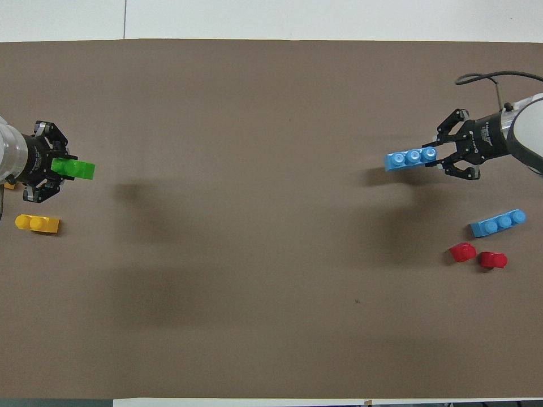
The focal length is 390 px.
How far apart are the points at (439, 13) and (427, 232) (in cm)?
51.8
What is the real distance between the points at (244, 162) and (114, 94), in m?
0.338
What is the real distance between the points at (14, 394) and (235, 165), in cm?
66.6
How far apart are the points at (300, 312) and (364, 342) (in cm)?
14.9
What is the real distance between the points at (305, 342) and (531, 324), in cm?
48.7
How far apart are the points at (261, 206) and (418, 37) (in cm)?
53.9
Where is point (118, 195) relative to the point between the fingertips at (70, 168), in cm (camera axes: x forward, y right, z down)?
12.0, 3.8, 4.9
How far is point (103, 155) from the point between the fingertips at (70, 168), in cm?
14.1
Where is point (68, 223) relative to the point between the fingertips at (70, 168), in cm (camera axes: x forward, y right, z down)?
11.3, -6.9, 11.1
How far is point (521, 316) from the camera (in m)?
0.831
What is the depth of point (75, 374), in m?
0.812
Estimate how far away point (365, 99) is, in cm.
88.3
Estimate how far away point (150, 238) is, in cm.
85.1
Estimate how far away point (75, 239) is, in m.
0.845
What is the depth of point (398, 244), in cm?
84.8
